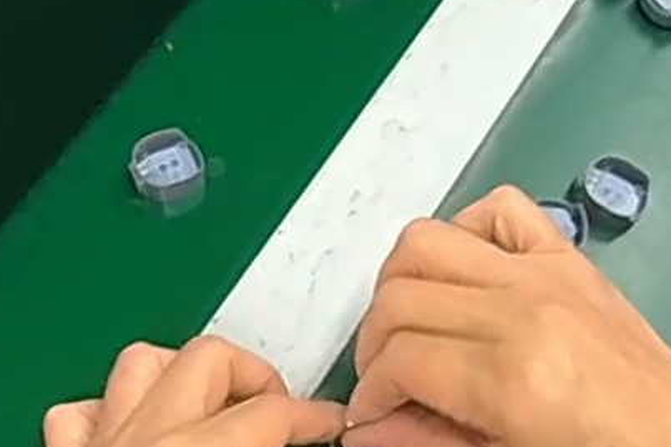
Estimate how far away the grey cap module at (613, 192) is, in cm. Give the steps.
Endpoints: (646, 174), (590, 233)
True size ≈ 3.3 cm
Apparent size = √((646 − 590)² + (233 − 174)²) = 81 px
Focal length ≈ 1040 px
Depth = focal length × true size / apparent size = 1040 × 3.3 / 81 = 42.4 cm
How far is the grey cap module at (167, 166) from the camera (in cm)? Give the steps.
Endpoints: (169, 127), (169, 215)
True size ≈ 3.6 cm
Apparent size = 215 − 127 = 88 px
Depth = focal length × true size / apparent size = 1040 × 3.6 / 88 = 42.5 cm
